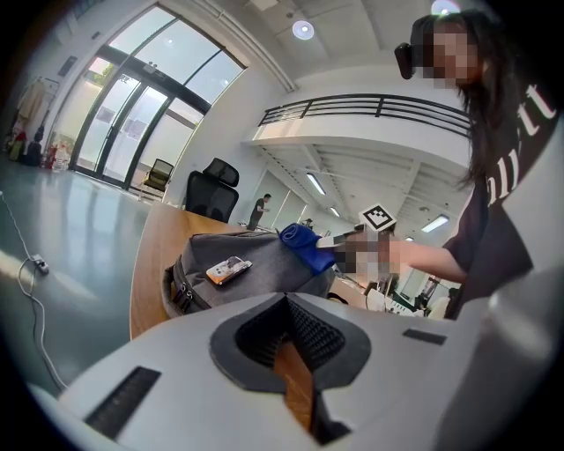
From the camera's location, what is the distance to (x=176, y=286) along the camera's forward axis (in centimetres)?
17.0

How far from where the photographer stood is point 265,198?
13.333 feet

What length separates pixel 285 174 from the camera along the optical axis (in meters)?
4.719

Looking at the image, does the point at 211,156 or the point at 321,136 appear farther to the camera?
the point at 211,156

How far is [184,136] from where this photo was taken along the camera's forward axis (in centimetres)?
248.3

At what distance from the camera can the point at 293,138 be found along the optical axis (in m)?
2.190

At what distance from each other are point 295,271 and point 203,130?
391.3 cm

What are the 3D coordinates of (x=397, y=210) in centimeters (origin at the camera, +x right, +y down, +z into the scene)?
(297.1, -41.2, 287.7)

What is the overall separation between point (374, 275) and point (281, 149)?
3776mm

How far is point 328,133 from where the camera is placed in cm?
174.4

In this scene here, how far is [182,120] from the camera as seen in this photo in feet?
7.486

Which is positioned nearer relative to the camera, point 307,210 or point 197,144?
point 197,144

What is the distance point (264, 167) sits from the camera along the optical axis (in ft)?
13.519

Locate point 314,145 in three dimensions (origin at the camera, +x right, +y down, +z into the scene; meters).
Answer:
(0.627, -1.688, 2.490)

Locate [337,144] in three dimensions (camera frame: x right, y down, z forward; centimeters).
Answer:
(84.1, -127.9, 180.6)

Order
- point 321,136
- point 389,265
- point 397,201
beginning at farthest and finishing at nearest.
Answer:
point 397,201, point 321,136, point 389,265

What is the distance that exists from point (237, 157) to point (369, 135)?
3.260m

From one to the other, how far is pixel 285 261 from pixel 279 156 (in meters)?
4.168

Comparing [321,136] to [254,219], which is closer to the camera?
[321,136]

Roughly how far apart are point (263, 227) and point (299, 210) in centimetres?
165.4

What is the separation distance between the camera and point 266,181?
438.5 centimetres

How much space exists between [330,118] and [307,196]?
11.796 ft

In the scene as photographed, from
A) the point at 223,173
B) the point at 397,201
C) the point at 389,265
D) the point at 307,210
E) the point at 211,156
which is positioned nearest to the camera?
the point at 389,265
